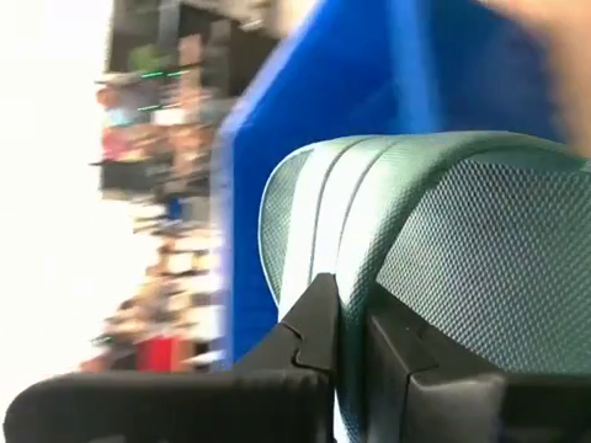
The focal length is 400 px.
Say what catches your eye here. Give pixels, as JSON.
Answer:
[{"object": "green sole", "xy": [507, 246]}]

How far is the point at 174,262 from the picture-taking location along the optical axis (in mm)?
3739

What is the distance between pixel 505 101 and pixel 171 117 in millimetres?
3761

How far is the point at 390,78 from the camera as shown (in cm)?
50.7

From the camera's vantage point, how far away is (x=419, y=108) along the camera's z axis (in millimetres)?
253

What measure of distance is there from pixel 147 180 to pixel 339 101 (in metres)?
3.439

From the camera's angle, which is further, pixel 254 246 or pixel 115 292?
pixel 115 292

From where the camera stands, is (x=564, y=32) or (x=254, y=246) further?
(x=254, y=246)

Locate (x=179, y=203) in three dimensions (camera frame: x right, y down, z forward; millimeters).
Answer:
(-1073, -164, 3747)

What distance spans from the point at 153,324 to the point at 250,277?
3229 millimetres

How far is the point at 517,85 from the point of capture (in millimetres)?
324

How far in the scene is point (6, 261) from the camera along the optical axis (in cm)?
344.6

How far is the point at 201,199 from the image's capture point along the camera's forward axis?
3.788m

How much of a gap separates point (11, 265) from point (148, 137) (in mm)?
1576

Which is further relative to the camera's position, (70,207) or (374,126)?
(70,207)

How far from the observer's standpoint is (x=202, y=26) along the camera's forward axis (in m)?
3.464

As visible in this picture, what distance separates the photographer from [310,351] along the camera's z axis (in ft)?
0.209

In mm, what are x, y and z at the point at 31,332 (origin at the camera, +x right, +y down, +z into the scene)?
(-2261, 957, 3484)
